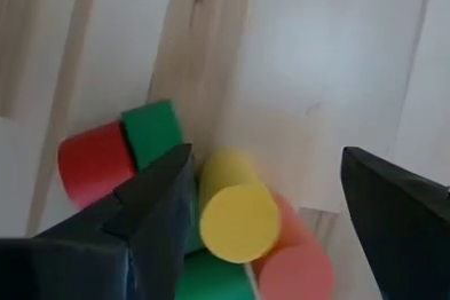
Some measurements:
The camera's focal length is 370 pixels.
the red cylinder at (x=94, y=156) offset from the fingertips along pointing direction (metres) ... 0.05
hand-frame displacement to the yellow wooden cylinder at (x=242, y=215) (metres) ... 0.01 left / 0.03 down / 0.02 forward
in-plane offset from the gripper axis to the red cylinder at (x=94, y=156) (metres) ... 0.07 left / 0.03 down
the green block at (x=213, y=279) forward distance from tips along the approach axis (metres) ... 0.03
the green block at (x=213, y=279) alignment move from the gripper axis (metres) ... 0.02 left / 0.08 down
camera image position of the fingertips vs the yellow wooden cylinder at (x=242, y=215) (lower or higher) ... higher
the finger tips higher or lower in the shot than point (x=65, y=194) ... higher
